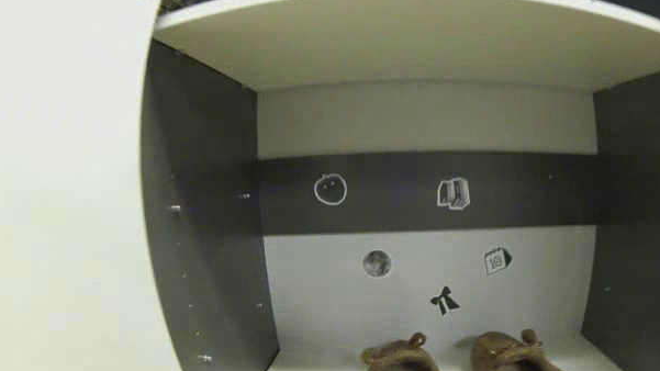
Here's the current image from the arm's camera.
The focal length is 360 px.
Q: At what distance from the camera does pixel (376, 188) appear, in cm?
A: 46.5cm
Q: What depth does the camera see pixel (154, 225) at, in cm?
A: 23.7cm
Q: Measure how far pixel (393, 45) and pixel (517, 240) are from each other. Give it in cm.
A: 33.6cm
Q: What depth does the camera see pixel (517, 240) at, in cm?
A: 43.4cm
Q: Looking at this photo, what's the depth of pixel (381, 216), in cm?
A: 46.5cm
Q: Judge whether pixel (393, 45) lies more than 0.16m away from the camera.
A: Yep
